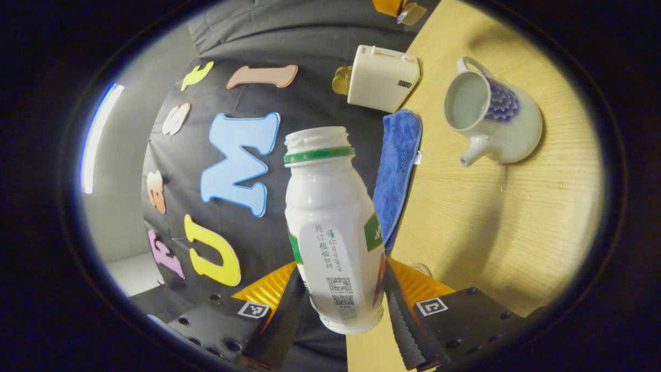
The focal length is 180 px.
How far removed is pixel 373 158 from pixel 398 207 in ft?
0.729

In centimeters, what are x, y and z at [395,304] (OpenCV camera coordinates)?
(3.5, 7.4, 7.0)

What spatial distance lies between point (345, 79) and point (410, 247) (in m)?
0.484

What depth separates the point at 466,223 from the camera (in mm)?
167

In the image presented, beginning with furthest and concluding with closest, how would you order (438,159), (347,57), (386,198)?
(347,57) > (386,198) > (438,159)

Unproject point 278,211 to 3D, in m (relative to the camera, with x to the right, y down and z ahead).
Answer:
(-0.170, 0.093, 0.544)

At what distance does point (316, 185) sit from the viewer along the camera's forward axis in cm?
8.4

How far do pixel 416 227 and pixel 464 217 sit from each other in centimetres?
13.4

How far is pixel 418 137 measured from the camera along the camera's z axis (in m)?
0.311

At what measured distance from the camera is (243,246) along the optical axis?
0.563 meters

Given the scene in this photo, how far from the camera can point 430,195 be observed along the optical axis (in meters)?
0.275

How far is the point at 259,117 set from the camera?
1.766ft

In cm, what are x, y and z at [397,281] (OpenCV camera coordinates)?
(4.2, 6.9, 9.0)

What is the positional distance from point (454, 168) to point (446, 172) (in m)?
0.019

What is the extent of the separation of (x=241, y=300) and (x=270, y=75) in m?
0.757

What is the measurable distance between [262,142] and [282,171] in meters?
0.133

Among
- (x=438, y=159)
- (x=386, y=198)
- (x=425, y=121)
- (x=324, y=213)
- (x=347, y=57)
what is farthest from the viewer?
(x=347, y=57)

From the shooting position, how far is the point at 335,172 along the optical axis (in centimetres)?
8.6

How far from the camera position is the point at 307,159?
8.3 centimetres

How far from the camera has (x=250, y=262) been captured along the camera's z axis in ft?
1.854

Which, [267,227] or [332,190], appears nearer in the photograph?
[332,190]

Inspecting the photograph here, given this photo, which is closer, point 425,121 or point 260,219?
point 425,121

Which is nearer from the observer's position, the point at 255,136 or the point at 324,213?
the point at 324,213
